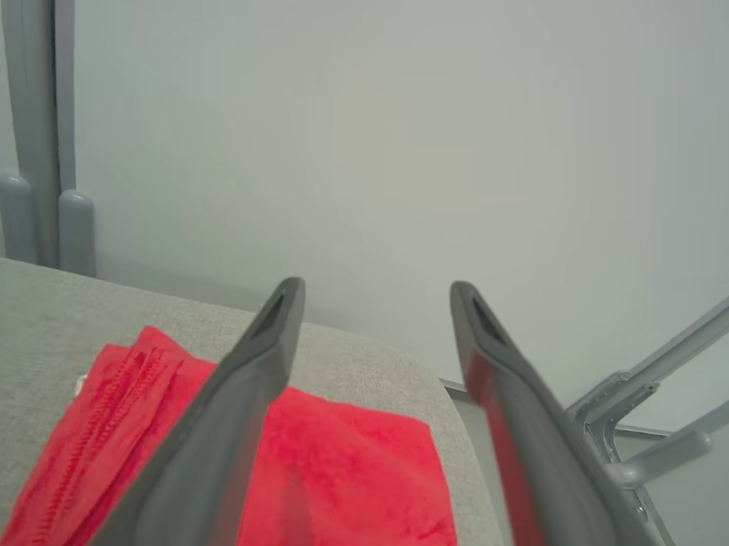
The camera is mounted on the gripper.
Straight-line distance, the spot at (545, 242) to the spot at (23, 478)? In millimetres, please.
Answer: The distance is about 576mm.
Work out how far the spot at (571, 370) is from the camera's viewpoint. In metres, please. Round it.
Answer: I'd estimate 0.74m.
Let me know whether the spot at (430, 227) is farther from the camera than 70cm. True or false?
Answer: False
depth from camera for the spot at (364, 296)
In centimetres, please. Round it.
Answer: About 59cm from the camera.
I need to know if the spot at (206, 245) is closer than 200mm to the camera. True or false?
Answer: False
